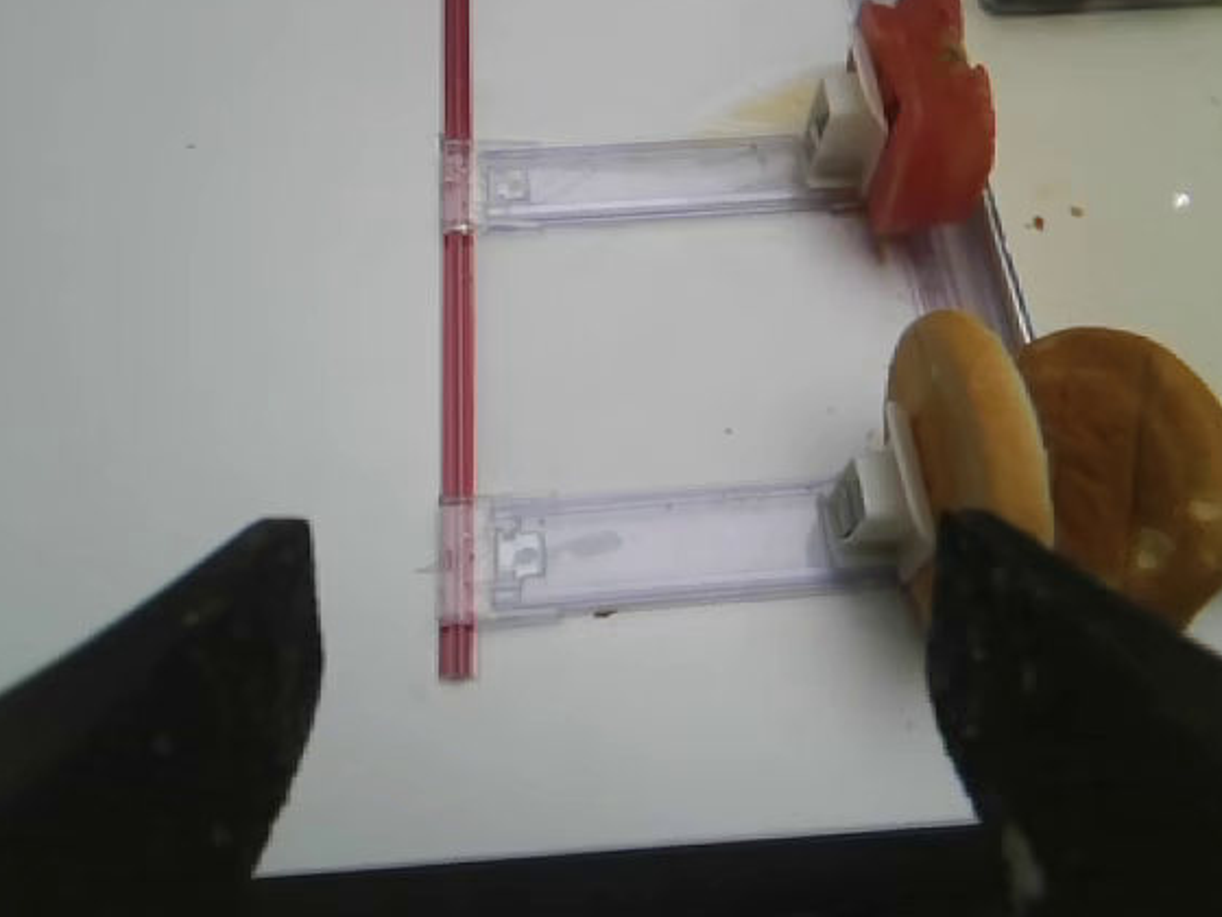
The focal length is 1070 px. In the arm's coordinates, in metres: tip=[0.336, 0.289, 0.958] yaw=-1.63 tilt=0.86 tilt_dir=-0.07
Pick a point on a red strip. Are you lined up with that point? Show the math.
Red strip: pixel (459, 252)
Spot straight below the gripper: (608, 782)
Gap right in the image ≈ -0.051 m
Gap up in the image ≈ 0.174 m
Image right, in the arm's axes = (cos(yaw), sin(yaw)) = (cos(-1.63), sin(-1.63)) = (-0.059, -0.998)
Image up, in the arm's axes = (-sin(yaw), cos(yaw)) = (0.998, -0.059)
Move = gap right × image right + gap up × image up = -0.051 × (-0.059, -0.998) + 0.174 × (0.998, -0.059) = (0.177, 0.041) m
New position = tip + move = (0.336, 0.289) + (0.177, 0.041) = (0.513, 0.330) m
Distance to move = √(0.177² + 0.041²) = 0.182 m
Lined up (within 0.02 m)? 0.182 ≥ 0.02, so no
